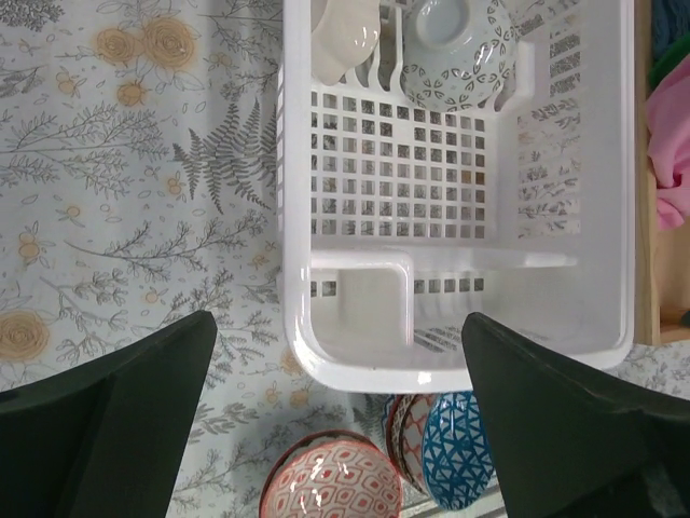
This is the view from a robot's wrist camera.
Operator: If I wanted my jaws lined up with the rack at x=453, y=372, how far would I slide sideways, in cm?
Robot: My estimate is 7.7 centimeters right.
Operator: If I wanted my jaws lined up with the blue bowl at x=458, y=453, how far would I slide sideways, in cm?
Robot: My estimate is 9.7 centimeters right.
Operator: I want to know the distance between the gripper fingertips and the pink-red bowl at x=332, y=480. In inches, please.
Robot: 10.2 inches from the fingertips.
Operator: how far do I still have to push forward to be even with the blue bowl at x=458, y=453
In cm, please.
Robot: 2.1 centimeters or so.
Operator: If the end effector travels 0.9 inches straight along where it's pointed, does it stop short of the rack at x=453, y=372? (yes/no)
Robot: Yes
